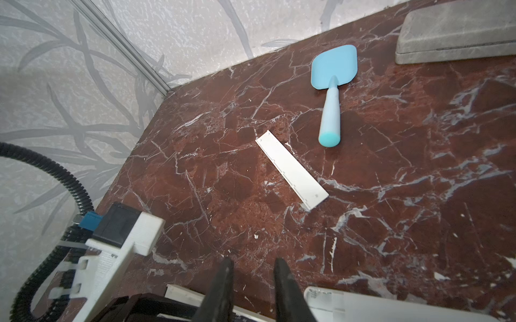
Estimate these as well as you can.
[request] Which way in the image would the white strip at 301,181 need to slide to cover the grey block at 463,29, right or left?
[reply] right
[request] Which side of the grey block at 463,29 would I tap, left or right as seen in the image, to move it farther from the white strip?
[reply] left
